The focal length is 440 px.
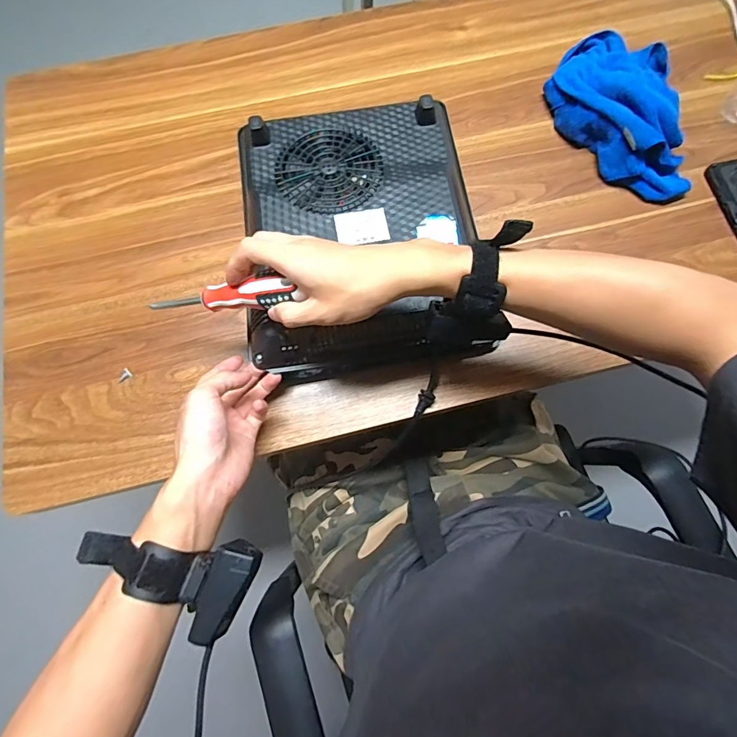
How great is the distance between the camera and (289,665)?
20.67 inches

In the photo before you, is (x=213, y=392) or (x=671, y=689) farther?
(x=213, y=392)

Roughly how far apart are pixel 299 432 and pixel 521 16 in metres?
0.673

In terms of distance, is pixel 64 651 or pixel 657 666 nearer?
pixel 657 666

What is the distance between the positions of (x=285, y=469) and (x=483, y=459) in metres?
0.300

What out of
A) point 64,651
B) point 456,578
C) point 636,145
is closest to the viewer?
point 64,651

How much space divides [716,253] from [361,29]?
578 mm

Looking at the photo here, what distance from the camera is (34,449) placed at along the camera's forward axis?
505 millimetres

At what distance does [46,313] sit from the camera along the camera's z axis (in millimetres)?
533

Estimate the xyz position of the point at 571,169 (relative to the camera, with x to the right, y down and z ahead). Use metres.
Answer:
(0.269, -0.264, 0.550)

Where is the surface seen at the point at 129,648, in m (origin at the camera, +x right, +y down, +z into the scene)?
(-0.163, 0.191, 0.328)

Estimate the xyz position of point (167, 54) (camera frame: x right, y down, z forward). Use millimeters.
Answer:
(-282, -446, 611)

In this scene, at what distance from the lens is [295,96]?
59.4 cm

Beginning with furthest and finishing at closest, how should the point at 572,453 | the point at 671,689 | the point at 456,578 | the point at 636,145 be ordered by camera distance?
the point at 572,453 → the point at 636,145 → the point at 456,578 → the point at 671,689

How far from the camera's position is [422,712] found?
27.6 cm

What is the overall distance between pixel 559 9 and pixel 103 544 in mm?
889

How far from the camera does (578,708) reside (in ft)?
0.762

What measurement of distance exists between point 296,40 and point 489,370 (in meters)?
0.553

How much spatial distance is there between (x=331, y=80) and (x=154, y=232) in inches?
12.74

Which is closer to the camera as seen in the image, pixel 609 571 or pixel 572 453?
pixel 609 571

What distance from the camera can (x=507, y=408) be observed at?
0.677 meters

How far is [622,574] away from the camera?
0.320 metres

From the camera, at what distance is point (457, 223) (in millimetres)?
471
